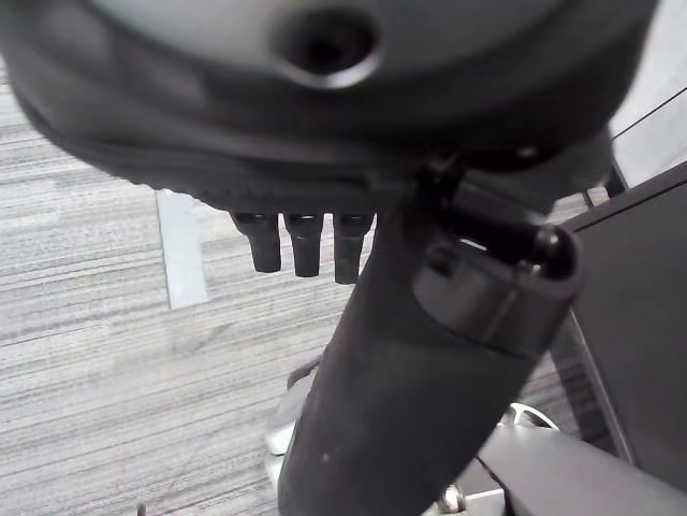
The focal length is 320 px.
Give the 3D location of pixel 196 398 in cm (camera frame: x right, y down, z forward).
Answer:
(-24.1, 21.1, 53.3)

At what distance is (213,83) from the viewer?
47 millimetres

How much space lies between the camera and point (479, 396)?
65mm

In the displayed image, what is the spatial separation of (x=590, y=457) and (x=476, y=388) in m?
0.228

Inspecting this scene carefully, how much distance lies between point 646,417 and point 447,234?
1.603 feet

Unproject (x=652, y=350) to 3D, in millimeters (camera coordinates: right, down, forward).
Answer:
(330, 87, 345)

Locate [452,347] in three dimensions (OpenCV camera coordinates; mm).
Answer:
(21, 15, 63)

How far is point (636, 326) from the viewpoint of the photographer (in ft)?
1.170

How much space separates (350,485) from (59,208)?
0.713 m

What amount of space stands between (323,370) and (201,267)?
55.6 centimetres

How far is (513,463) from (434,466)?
0.201m

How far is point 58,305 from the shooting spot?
1.728 feet

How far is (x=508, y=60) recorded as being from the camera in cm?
4.3

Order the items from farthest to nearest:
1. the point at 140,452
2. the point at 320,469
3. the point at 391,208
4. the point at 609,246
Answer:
the point at 140,452 > the point at 609,246 > the point at 320,469 > the point at 391,208

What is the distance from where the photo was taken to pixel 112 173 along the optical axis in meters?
0.062

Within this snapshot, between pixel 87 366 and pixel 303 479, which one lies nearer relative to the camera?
pixel 303 479

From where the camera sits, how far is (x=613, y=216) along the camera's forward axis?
0.352 metres

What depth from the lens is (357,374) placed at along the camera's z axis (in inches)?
2.94

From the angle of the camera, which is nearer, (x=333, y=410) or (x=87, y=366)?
(x=333, y=410)

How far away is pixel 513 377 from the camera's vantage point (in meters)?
0.062

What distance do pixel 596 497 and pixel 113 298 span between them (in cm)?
64.5

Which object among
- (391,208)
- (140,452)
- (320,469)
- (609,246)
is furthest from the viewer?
(140,452)

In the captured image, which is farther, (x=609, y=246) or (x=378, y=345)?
(x=609, y=246)
